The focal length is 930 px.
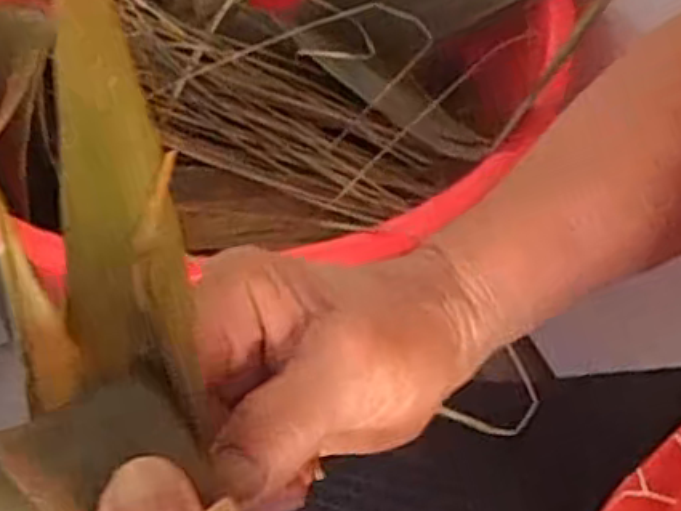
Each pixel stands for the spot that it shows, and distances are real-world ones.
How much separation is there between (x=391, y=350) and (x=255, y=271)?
0.147 ft

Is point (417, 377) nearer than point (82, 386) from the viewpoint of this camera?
No

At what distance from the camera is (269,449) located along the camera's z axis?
0.778 ft

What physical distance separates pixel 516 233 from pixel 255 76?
0.512 meters

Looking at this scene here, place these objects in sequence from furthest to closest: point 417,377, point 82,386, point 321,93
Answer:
point 321,93 → point 417,377 → point 82,386

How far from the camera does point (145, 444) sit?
0.200 meters

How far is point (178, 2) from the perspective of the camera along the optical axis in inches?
35.08

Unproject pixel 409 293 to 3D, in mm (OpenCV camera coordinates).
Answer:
(19, 11, 269)

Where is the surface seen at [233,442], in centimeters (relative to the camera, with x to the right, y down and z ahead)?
(-2.9, 4.9, 24.4)

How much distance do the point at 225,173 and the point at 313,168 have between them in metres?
0.072

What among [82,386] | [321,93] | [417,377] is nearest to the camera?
[82,386]

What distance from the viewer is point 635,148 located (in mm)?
323

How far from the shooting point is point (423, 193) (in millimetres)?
733

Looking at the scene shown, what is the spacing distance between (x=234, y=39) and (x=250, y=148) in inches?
4.53

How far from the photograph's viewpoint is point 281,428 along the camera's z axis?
23.7cm

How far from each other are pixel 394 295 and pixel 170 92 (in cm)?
55.9

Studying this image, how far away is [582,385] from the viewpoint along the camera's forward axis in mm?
516

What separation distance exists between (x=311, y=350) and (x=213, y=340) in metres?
0.028

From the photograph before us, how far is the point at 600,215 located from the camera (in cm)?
31.4

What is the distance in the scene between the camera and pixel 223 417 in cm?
25.2

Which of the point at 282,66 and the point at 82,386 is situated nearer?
the point at 82,386

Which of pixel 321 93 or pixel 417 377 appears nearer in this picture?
pixel 417 377

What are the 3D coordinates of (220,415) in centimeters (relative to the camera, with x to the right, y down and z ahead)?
(-3.3, 4.4, 25.2)
